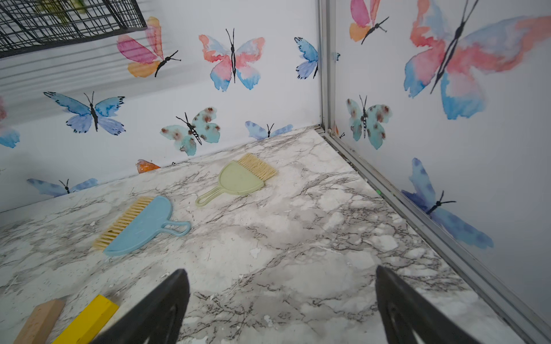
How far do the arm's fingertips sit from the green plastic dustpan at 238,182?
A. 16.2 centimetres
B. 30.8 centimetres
B

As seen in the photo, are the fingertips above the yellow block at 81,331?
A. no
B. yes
B

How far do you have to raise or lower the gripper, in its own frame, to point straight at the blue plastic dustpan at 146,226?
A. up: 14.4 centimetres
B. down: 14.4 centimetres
B

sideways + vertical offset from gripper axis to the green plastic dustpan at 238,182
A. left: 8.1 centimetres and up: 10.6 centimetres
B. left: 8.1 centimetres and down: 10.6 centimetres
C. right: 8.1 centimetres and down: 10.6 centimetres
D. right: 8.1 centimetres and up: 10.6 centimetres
B

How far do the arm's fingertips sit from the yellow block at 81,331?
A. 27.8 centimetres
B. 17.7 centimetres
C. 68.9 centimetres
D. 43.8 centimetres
A

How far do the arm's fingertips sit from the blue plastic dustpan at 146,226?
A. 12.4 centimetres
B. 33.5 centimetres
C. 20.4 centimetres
B

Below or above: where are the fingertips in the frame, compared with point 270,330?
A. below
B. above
B

